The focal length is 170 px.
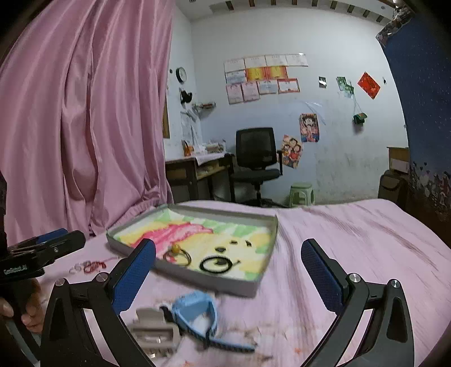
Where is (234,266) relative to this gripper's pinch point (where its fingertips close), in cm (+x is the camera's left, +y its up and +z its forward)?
(-1.3, -9.6, 15.1)

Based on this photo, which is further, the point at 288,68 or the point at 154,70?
the point at 288,68

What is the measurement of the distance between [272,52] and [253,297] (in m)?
2.584

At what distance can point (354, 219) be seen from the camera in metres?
0.377

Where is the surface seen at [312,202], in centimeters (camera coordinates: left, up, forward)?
(-96.0, -13.9, 179.4)

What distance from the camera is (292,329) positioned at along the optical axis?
0.137 metres

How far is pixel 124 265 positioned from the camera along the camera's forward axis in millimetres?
71

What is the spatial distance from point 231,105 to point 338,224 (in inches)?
81.42

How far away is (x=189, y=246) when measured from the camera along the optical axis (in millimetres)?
351

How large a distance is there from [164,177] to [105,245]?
83.6 cm

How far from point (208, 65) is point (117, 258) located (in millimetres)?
2558

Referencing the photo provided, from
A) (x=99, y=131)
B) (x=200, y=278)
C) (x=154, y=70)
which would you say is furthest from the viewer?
(x=154, y=70)

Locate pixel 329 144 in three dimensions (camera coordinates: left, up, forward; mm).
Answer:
(-1276, 577, 1836)

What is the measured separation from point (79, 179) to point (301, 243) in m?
0.777

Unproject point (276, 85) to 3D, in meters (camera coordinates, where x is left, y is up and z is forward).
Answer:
(-0.630, 1.331, 1.845)

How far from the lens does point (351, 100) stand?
1.601 metres

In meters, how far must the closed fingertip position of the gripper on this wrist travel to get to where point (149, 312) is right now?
0.136

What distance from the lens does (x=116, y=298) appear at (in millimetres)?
54

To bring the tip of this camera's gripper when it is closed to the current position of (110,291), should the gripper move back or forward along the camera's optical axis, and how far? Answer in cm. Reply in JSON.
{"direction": "back", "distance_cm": 7.5}

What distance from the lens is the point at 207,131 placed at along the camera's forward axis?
2.196 metres

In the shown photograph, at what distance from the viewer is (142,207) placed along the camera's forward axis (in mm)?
917

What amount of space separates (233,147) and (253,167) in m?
0.394

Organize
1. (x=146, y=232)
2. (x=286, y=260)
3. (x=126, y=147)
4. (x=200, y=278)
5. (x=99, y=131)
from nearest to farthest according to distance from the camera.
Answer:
1. (x=200, y=278)
2. (x=286, y=260)
3. (x=146, y=232)
4. (x=99, y=131)
5. (x=126, y=147)

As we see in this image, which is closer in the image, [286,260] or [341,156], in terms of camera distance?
[286,260]

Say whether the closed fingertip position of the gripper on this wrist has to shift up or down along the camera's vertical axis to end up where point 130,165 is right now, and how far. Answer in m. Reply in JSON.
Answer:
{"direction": "up", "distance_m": 0.185}

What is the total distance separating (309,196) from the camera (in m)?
1.766
